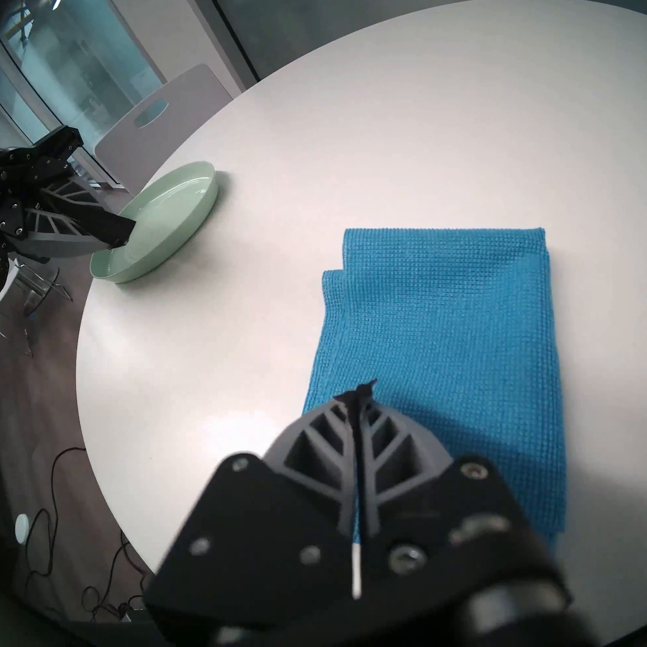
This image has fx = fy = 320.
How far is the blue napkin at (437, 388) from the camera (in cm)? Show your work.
Real size ≈ 11.8 cm
Endpoints: (308, 389), (561, 388)
Size in pixels = √((561 − 308)² + (389 − 388)²) = 253 px
Depth = focal length × real size / size in pixels = 320 × 11.8 / 253 = 14.9 cm
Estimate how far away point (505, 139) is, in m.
0.233
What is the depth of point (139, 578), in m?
0.862
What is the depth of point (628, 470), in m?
0.104
